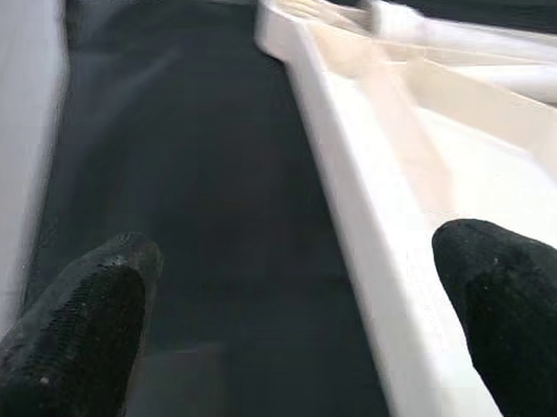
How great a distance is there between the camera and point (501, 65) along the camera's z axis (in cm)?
33.8

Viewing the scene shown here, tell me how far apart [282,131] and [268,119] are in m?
0.014

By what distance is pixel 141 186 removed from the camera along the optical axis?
0.236m

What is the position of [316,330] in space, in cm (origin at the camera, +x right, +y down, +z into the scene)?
(1.7, 5.4, 19.9)

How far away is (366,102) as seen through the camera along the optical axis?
30.9cm

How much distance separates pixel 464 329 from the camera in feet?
0.292

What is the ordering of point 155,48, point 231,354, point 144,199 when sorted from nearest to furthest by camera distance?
point 231,354
point 144,199
point 155,48

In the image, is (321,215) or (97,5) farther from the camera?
(97,5)

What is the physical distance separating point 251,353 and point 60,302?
12.7cm

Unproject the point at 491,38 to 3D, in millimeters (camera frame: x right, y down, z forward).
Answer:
(168, -135, 354)

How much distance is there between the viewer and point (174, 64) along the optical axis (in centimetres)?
32.1

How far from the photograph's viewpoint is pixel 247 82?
32.2cm

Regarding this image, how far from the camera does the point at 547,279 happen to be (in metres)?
0.071

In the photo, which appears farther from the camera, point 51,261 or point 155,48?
point 155,48

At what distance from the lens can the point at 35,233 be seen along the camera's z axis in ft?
0.711

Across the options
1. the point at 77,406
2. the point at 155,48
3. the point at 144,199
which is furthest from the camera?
the point at 155,48

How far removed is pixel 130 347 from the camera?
81 millimetres

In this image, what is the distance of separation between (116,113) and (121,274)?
215 millimetres

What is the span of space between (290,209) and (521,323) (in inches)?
6.94

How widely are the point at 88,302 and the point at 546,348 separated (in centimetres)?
7.0

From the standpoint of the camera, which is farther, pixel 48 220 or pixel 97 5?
pixel 97 5

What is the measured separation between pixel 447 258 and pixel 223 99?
9.23 inches

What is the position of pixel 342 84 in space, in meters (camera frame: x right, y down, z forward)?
(0.045, -0.087, 0.316)
